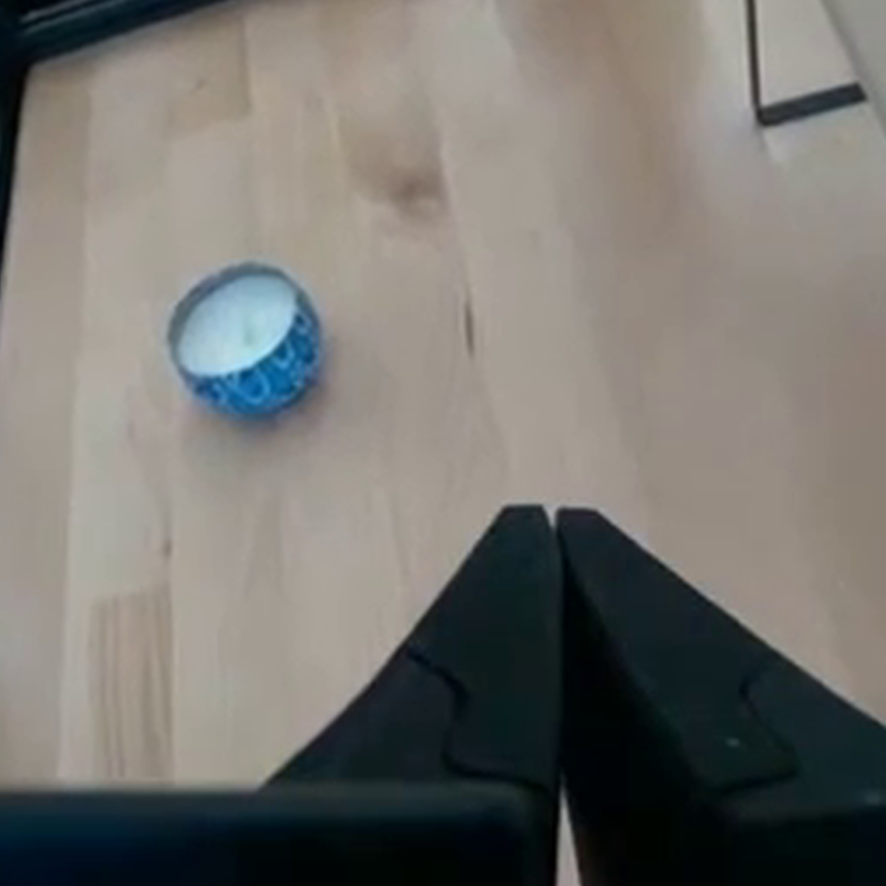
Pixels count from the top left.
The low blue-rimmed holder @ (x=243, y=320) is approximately 6 cm in width.
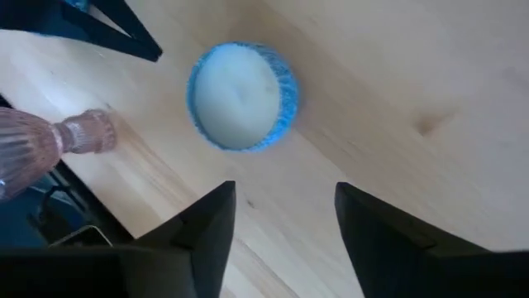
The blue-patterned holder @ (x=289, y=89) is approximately 6 cm in width.
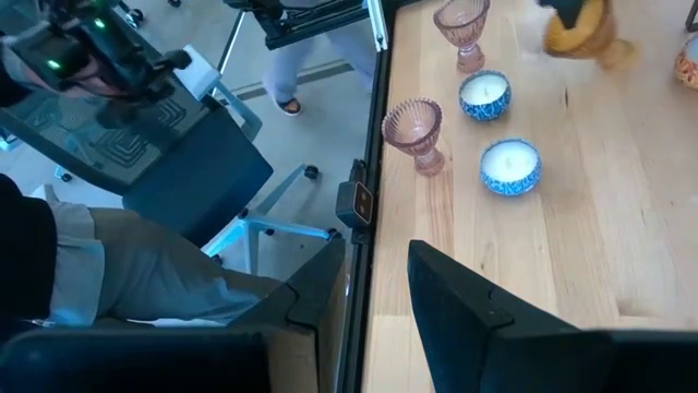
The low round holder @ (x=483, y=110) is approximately 6 cm in width.
